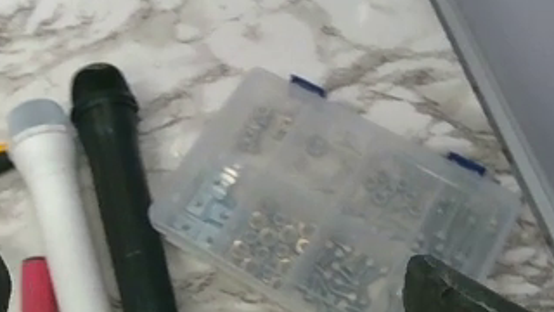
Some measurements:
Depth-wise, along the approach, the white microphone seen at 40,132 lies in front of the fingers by 24.5 centimetres.
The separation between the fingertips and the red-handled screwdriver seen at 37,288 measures 32.6 centimetres.
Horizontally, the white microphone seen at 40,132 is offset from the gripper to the left.
